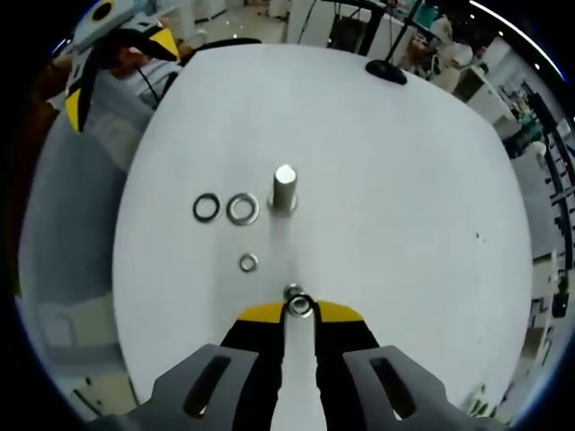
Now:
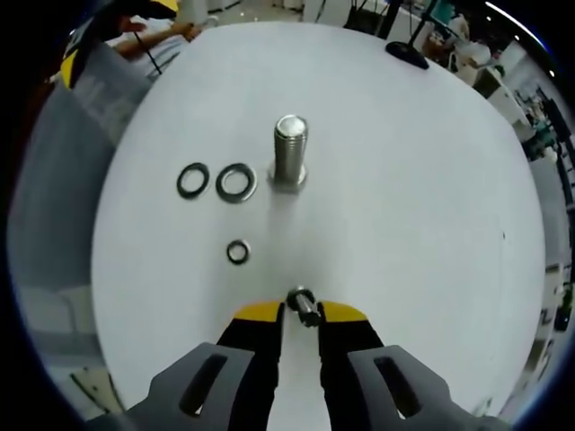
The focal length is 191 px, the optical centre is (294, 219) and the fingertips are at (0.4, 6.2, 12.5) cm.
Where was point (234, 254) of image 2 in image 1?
[245, 265]
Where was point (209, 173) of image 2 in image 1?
[220, 202]
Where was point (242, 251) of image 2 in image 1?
[251, 262]
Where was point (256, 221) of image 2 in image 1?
[260, 239]
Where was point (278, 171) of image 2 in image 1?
[276, 201]
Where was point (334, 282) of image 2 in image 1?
[326, 284]
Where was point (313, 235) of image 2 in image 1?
[305, 248]
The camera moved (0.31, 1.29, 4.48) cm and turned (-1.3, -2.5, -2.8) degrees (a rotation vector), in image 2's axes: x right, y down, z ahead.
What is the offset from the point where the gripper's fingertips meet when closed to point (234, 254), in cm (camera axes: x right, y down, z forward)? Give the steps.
In image 1: (245, 265)
Lens distortion: small
Without the rotation = (245, 265) rotated by (1.3, 2.5, 2.8) degrees = (252, 258)
Parallax in x = 252 - 234 = 18 px
Pixels from centre = 252 - 294 = -42 px
Depth = (focal length * move right - pixels from centre * move ahead) / parallax = (191 * 0.31 - (-42) * 4.48) / 18 = (59.21 - (-188.16)) / 18 = 247.37 / 18 = 13.7 cm
Right of the camera ≈ -4.5 cm
Down from the camera ≈ 2.6 cm
From the fingertips = (right, down, depth) - fingertips = (-4.5, 2.6, 13.7) - (0.4, 6.2, 12.5) = (-4.9, -3.6, 1.2) cm
Between the fingers? no
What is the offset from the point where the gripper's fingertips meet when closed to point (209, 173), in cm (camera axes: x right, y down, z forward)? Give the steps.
In image 1: (220, 202)
Lens distortion: too large to triangulate
Estimated depth ≈ 15.3 cm
Right of the camera ≈ -7.4 cm
Down from the camera ≈ -4.0 cm
From the fingertips = (right, down, depth) - fingertips = (-7.4, -4.0, 15.3) - (0.4, 6.2, 12.5) = (-7.8, -10.2, 2.8) cm
Between the fingers? no
